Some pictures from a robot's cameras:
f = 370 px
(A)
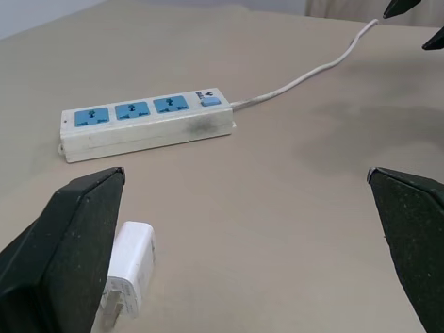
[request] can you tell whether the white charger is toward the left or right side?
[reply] left
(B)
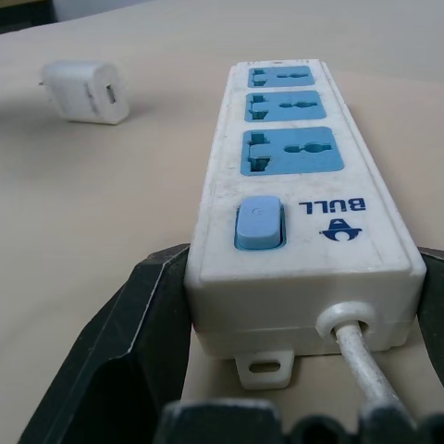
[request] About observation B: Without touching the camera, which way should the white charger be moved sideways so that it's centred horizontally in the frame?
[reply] right
